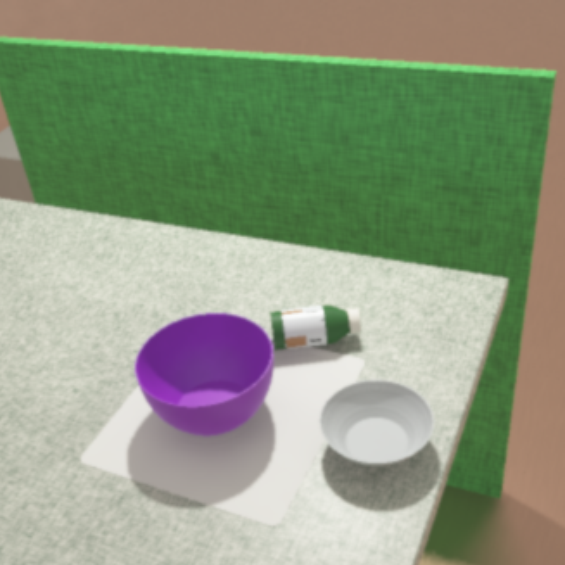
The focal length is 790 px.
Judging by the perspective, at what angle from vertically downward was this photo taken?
54°.
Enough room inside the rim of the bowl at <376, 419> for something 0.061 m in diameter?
Yes.
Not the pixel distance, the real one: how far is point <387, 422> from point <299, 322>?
0.170 m.
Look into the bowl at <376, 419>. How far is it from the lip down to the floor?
0.033 m.
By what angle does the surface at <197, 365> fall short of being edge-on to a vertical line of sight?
35°.
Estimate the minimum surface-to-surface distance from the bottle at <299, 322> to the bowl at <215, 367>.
0.039 m.
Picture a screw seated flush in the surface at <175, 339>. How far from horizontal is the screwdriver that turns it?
9°.
